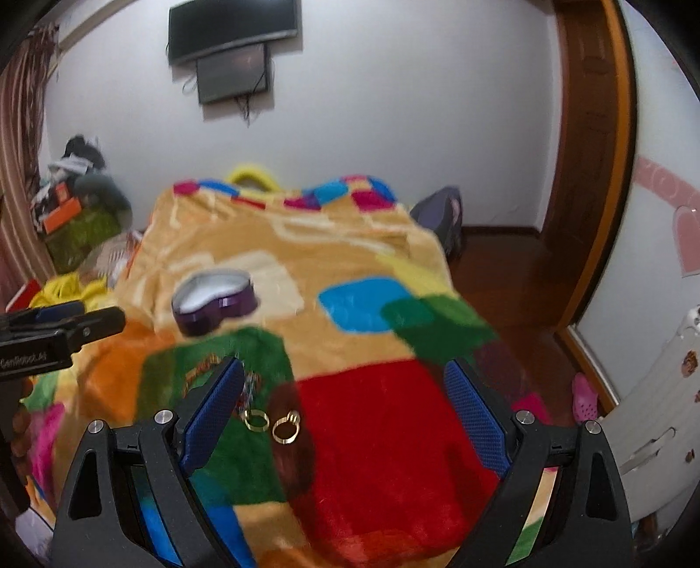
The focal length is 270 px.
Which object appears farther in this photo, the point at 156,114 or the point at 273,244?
the point at 156,114

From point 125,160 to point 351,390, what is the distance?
1.965 metres

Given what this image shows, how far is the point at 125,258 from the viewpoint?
2.190 feet

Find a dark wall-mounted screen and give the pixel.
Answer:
[233,29]

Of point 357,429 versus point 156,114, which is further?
point 156,114

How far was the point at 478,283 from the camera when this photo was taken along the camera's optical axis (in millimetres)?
1325

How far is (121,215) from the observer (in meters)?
1.407

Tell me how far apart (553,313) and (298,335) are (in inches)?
55.80

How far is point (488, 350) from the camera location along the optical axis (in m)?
0.248

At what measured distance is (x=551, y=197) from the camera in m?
1.464

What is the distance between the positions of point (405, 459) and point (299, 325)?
172 millimetres

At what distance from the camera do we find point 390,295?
1.043 ft

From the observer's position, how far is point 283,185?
1473mm

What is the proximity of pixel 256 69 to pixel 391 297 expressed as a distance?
55.48 inches

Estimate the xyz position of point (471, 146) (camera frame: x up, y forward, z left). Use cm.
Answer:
(89.4, 137.0, -81.2)

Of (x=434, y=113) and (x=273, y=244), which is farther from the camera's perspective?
(x=434, y=113)

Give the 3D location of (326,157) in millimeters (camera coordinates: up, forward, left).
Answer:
(746, 1397, 83)

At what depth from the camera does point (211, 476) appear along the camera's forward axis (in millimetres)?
137
